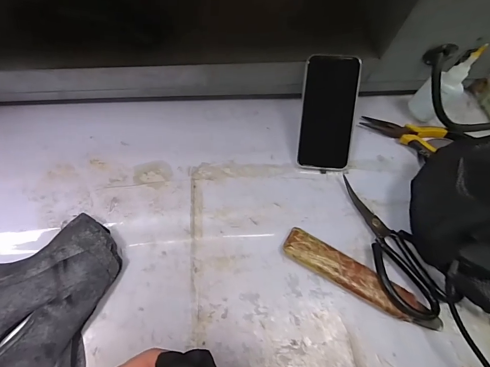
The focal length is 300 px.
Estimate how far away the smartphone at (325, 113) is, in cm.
44.2
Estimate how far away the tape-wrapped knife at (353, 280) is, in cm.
36.8
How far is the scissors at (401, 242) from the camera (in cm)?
38.4
